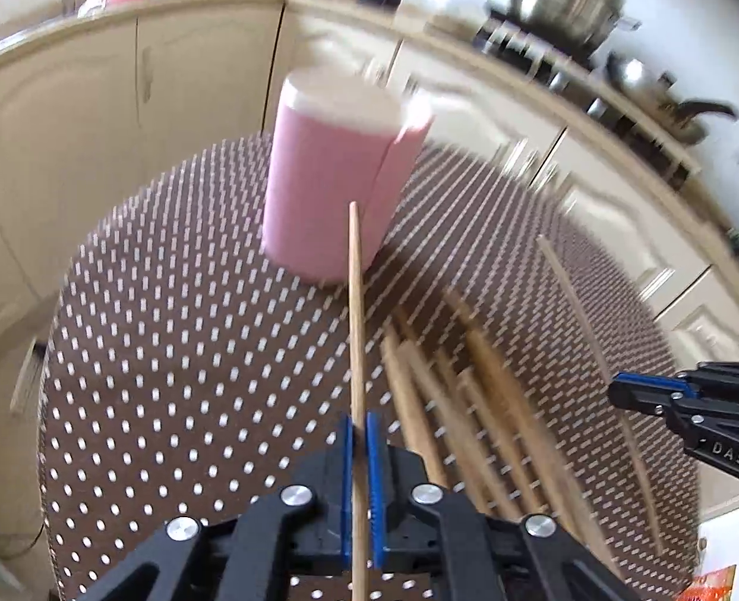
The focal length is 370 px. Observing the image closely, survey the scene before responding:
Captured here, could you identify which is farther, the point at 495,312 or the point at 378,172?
the point at 495,312

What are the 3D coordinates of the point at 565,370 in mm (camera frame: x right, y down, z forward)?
(146, 49, 241)

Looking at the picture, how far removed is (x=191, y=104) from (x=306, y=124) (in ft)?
2.975

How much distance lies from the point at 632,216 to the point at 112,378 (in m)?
0.821

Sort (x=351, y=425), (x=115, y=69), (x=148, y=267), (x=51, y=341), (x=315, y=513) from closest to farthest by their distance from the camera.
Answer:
(x=315, y=513), (x=351, y=425), (x=51, y=341), (x=148, y=267), (x=115, y=69)

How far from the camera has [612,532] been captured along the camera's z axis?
0.165 m

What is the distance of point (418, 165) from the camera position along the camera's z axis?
14.17 inches

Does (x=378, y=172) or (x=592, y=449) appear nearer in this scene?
(x=378, y=172)

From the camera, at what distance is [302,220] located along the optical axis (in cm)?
19.3

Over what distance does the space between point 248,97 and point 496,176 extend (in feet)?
2.873

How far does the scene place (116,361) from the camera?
0.154 meters

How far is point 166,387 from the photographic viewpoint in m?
0.155

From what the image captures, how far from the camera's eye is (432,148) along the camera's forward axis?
0.401 metres

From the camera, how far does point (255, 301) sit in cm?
20.2

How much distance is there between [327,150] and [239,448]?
0.142 meters

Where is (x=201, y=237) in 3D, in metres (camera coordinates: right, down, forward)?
(-0.109, -0.043, 0.220)

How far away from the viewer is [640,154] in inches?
23.58

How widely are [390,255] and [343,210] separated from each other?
7.8 centimetres

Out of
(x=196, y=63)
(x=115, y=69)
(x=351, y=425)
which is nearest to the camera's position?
(x=351, y=425)

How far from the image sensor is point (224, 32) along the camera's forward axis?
709 mm

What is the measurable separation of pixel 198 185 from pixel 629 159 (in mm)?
710

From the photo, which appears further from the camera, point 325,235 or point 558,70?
point 558,70

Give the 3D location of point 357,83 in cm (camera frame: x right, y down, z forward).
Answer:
(-0.6, -13.2, 19.5)
